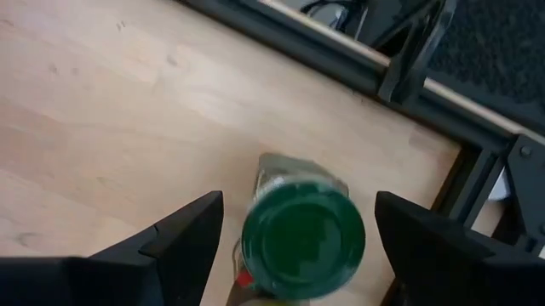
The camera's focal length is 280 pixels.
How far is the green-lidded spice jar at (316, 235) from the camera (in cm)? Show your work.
Physical size: about 4.4 cm
Edges: (246, 217), (364, 248)
Size in pixels = sqrt((364 - 246)^2 + (248 - 217)^2) = 122 px
Distance from the camera = focal length * physical size / size in pixels = 280 * 4.4 / 122 = 10.1 cm
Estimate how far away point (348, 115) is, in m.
0.200
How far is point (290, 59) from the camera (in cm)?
19.6
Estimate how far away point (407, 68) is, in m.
0.171
